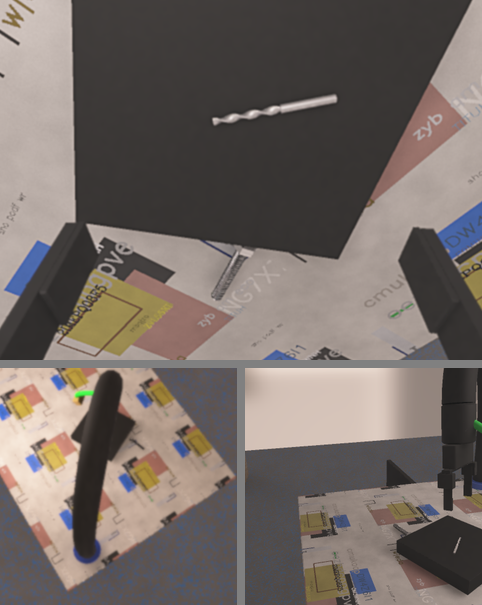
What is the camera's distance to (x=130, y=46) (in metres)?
0.149

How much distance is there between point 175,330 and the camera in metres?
0.308

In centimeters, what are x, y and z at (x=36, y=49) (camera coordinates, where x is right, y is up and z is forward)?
(-11.0, 7.1, 17.6)

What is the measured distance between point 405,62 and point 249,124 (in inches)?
3.21

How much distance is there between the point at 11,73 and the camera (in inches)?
7.15

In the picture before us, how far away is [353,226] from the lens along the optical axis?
21.2cm

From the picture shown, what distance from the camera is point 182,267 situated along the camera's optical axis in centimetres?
26.6

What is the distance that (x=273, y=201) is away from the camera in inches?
7.82

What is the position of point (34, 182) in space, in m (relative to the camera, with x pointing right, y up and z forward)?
(-0.137, -0.002, 0.219)

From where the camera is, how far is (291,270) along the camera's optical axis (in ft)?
0.897

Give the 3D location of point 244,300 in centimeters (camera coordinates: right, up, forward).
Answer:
(0.3, -10.7, 29.0)

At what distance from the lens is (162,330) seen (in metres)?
0.307

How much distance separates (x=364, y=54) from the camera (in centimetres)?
15.6

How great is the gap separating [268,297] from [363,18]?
0.750 ft
